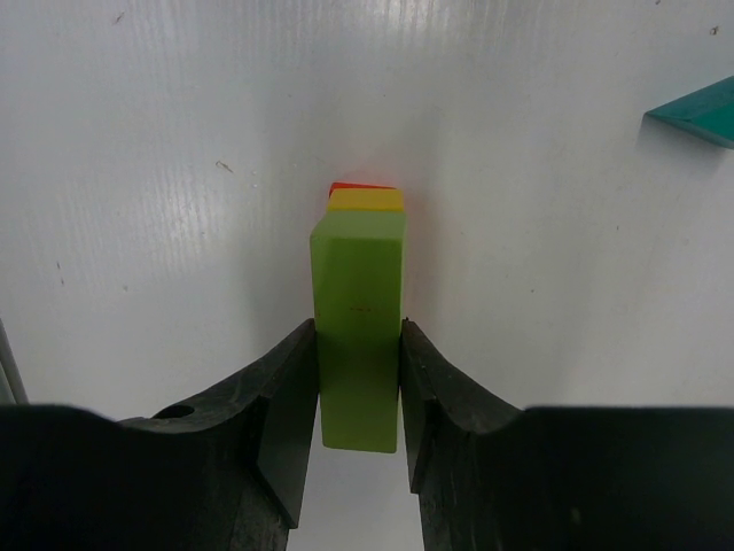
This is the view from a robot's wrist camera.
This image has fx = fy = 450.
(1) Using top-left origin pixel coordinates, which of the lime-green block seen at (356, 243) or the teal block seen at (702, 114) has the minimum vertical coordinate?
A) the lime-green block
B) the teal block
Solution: B) the teal block
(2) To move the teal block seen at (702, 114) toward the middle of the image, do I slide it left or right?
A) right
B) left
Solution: B) left
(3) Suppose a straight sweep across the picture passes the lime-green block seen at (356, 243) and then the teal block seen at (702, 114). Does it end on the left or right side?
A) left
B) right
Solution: B) right
